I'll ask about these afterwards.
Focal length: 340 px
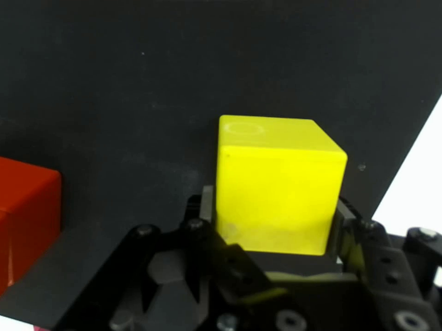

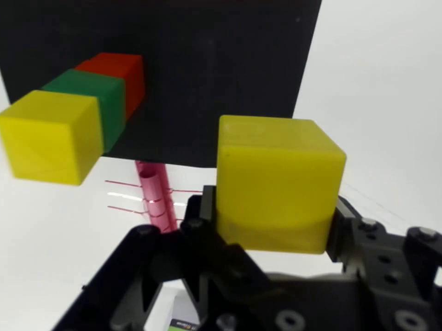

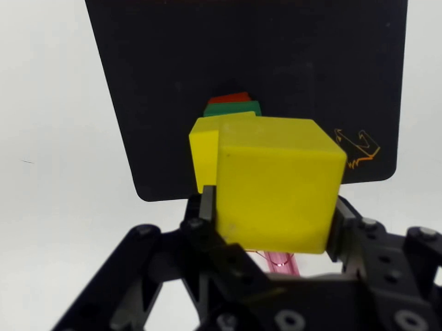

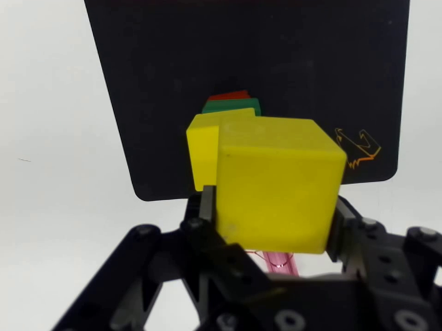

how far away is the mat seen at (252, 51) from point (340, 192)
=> My estimate is 231 mm.
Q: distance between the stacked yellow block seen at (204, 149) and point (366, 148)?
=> Somewhere around 288 mm.
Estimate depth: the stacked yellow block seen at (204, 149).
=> Maybe 250 mm.
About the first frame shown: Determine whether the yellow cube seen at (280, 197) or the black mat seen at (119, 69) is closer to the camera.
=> The yellow cube, I think.
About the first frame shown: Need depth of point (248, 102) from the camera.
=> 190 mm.
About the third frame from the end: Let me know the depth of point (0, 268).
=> Looks like 650 mm.
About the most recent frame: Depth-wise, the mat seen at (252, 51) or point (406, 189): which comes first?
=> the mat seen at (252, 51)
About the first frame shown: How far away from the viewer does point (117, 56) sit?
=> The depth is 184 mm.
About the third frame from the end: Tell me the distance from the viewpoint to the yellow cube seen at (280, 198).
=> The depth is 144 mm.
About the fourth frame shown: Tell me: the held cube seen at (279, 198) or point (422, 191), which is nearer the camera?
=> the held cube seen at (279, 198)
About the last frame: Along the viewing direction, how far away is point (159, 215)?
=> Maybe 522 mm.
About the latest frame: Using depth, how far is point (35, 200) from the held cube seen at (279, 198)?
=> Somewhere around 504 mm.
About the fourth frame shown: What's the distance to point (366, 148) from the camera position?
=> It's roughly 453 mm from the lens.
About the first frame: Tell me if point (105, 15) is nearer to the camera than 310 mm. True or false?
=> true
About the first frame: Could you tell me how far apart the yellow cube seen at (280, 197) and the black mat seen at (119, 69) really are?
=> Looks like 115 mm.
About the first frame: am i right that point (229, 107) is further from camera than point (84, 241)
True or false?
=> false
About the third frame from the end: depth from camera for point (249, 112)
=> Estimated at 426 mm.
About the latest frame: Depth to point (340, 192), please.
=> Around 483 mm.
